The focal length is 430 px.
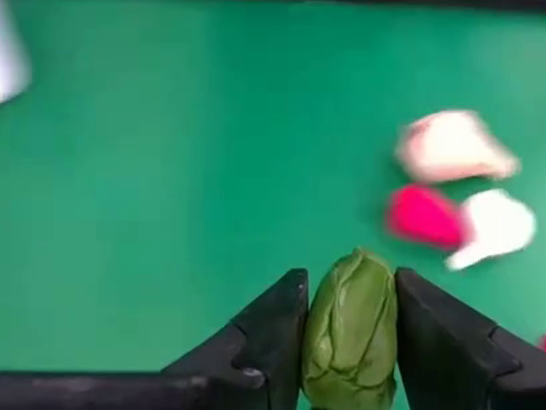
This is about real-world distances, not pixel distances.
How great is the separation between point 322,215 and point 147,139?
0.110 meters

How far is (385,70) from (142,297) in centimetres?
20.9

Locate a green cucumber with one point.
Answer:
(349, 345)

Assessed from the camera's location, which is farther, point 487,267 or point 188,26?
point 188,26

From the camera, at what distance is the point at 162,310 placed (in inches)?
8.25

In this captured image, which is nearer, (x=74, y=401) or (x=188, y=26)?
(x=74, y=401)

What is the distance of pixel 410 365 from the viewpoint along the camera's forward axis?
0.091m

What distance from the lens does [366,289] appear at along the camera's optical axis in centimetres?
9.0

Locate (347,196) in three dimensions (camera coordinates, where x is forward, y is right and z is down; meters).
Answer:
(0.240, 0.042, -0.004)

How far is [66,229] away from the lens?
23.1cm

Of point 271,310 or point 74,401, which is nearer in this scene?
point 74,401

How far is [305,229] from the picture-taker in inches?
9.07

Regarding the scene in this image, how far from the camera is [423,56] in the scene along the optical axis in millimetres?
299

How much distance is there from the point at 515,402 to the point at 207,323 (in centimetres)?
17.1

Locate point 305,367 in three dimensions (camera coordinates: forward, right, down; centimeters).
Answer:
(8.4, 0.6, 3.2)

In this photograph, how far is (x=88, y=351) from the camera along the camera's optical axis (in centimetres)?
19.9

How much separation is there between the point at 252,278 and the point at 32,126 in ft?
0.512

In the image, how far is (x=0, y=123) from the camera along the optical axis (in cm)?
25.7
